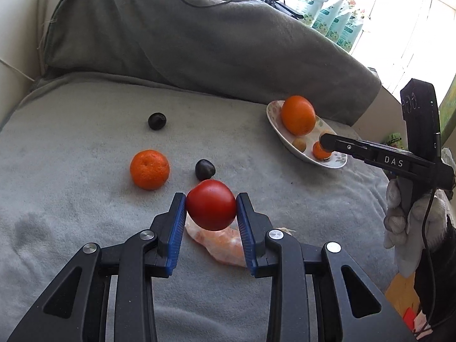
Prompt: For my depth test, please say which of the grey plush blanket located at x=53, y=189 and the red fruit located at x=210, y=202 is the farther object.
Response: grey plush blanket

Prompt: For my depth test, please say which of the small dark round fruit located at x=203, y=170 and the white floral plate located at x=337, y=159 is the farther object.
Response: white floral plate

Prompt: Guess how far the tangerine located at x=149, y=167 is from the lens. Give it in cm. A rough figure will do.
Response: 18

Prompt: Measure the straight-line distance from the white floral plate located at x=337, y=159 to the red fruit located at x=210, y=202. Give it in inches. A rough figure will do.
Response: 11

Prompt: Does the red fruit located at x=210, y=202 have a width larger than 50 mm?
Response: No

